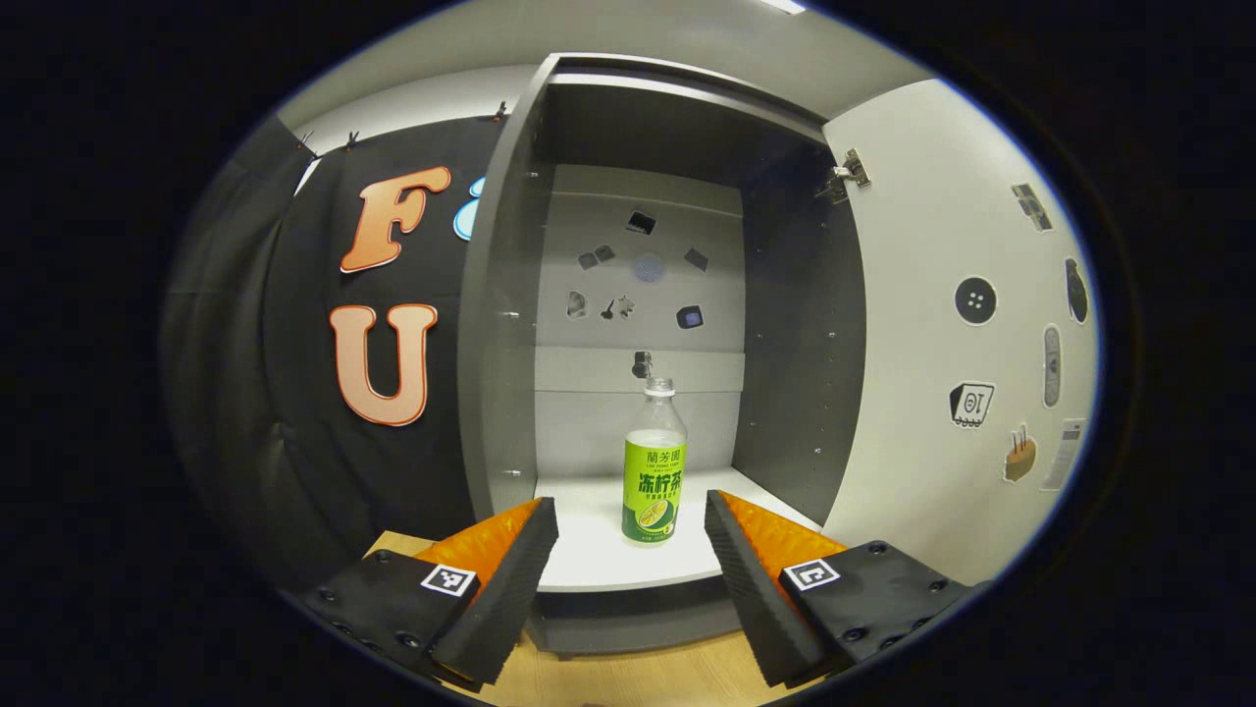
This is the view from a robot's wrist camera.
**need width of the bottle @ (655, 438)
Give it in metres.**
0.016 m

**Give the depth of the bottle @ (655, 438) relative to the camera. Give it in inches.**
3.2 in

